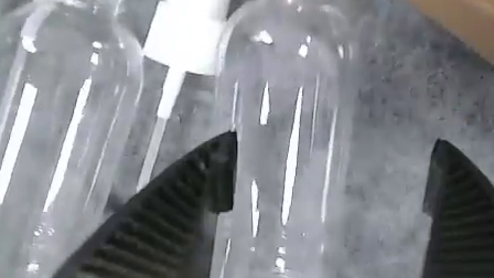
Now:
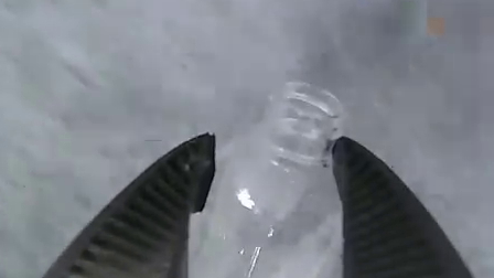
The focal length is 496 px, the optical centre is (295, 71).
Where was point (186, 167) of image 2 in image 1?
on the gripper
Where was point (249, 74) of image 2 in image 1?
out of view
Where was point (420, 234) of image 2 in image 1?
on the gripper
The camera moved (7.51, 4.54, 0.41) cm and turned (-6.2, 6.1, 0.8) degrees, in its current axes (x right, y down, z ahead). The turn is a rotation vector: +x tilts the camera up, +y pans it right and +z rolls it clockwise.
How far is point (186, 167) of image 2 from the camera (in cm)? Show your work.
Match in image 1: it moves with the camera, so can't triangulate
Depth by eye: about 11.7 cm
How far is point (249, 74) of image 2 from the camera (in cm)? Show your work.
Match in image 1: out of view, so can't triangulate
Depth by eye: about 18.5 cm
